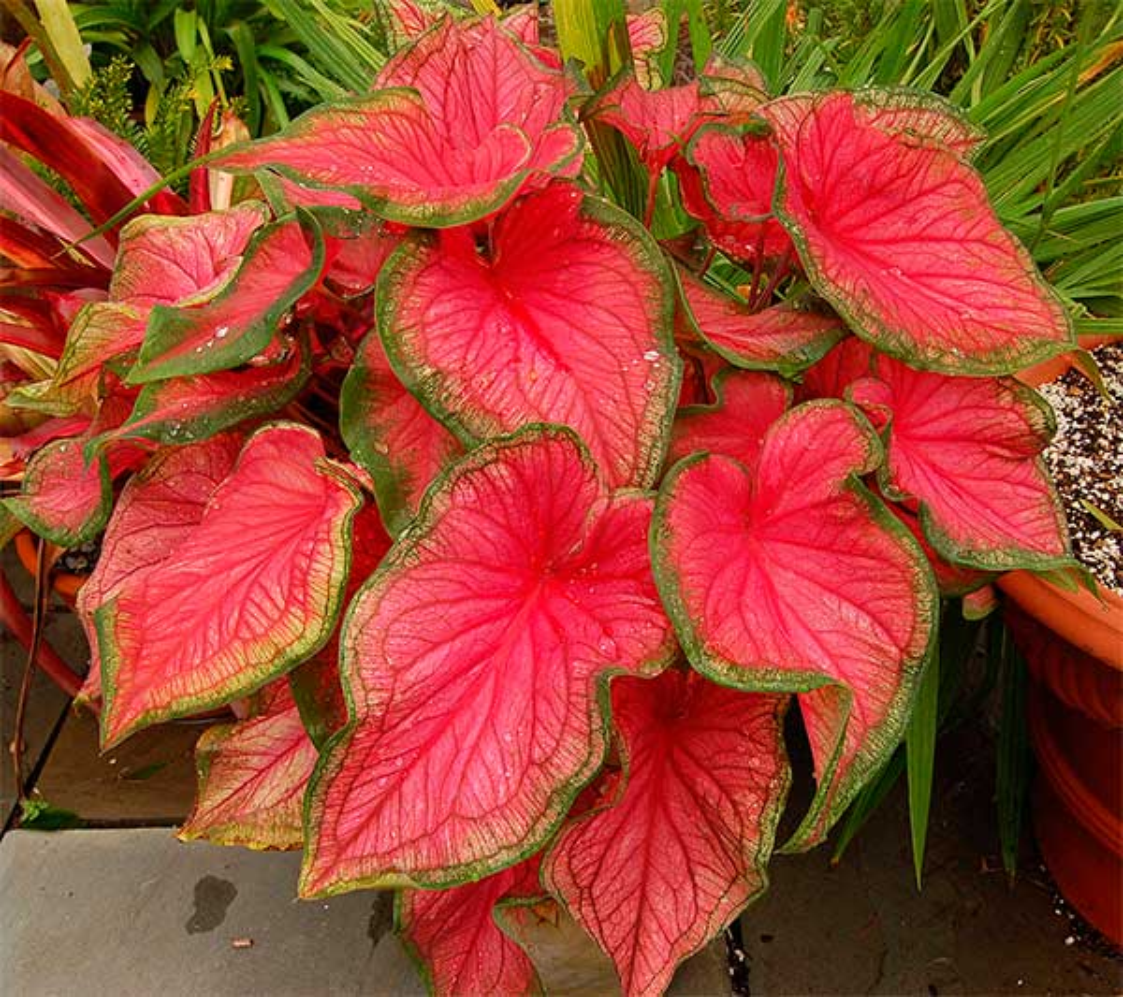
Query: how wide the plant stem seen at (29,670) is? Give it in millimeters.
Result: 6mm
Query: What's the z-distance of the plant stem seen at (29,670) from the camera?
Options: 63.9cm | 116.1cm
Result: 116.1cm
